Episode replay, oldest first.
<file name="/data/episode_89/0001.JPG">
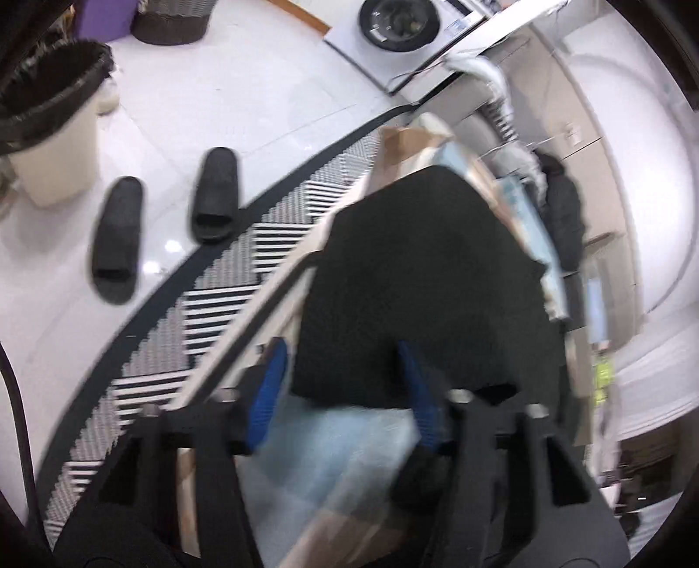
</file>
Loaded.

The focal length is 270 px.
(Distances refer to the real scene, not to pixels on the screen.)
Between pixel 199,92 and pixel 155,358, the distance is 35.8 inches.
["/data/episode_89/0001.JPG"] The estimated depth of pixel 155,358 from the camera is 15.7 inches.
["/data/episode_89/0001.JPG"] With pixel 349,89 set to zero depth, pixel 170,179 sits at -30.4 inches.
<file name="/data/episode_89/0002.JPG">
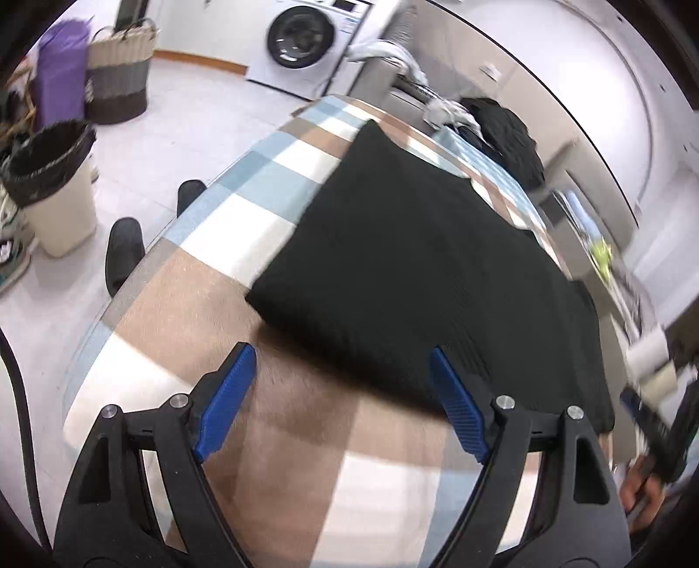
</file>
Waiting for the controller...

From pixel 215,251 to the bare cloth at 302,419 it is 4.2 inches.
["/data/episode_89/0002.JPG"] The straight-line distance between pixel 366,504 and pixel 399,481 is 0.9 inches.
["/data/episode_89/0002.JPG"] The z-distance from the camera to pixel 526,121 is 74.7 inches.
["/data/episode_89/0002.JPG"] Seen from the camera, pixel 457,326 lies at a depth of 7.0 inches.
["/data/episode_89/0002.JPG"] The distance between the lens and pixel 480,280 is 8.8 inches.
